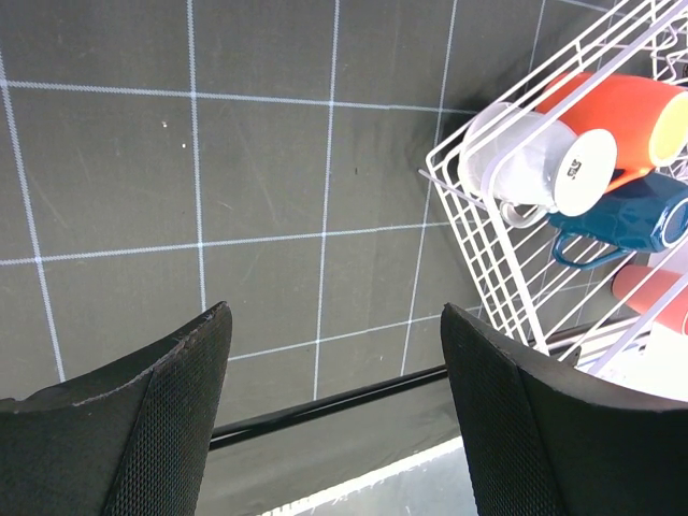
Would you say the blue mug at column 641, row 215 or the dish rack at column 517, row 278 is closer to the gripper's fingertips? dish rack
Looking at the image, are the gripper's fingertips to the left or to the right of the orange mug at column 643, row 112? left
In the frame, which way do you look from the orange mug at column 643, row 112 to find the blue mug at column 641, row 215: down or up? down
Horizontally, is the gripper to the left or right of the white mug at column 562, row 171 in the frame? left
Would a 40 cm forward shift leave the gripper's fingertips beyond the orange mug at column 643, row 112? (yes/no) yes
